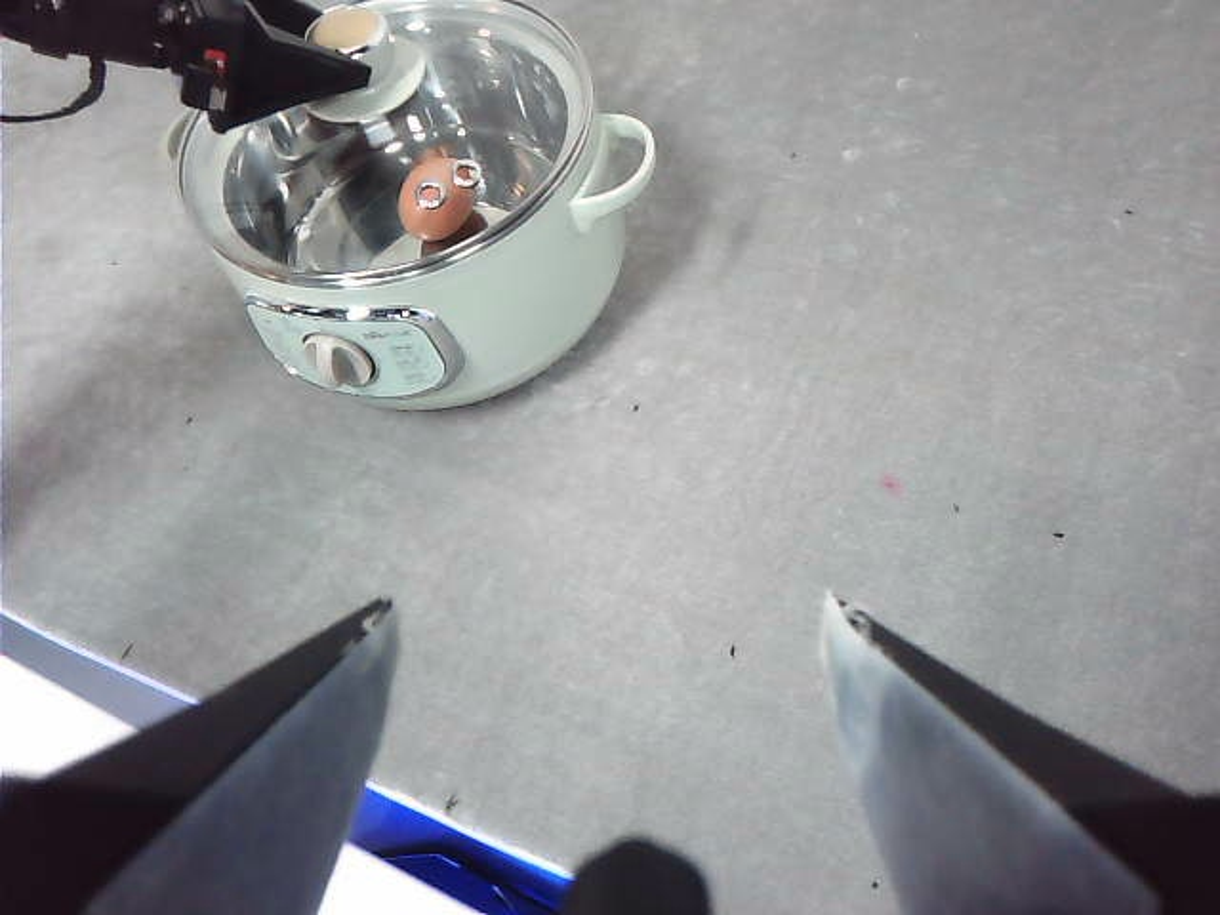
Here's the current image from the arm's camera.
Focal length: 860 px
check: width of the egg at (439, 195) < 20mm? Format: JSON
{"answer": false}

